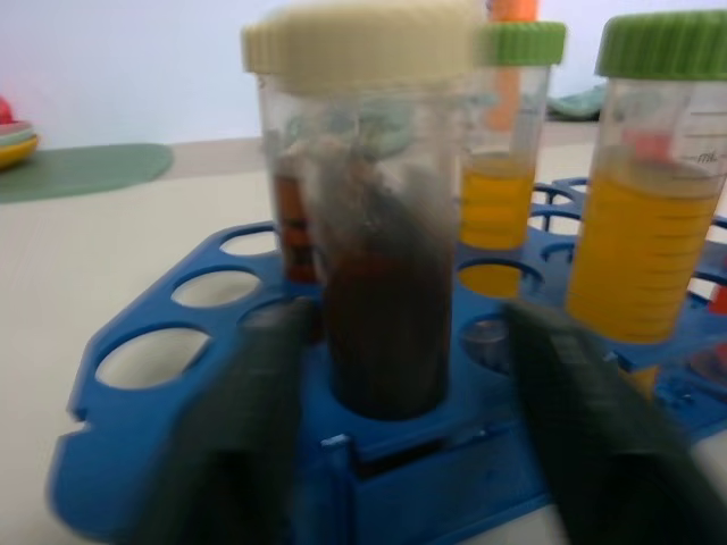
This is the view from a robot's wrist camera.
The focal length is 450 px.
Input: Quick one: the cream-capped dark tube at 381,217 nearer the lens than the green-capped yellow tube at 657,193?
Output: yes
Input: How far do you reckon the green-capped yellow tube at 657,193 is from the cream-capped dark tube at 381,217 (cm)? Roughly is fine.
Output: 7 cm or so.
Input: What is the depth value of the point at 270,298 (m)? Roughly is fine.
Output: It's roughly 0.15 m from the lens.
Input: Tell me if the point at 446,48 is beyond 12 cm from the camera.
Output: no
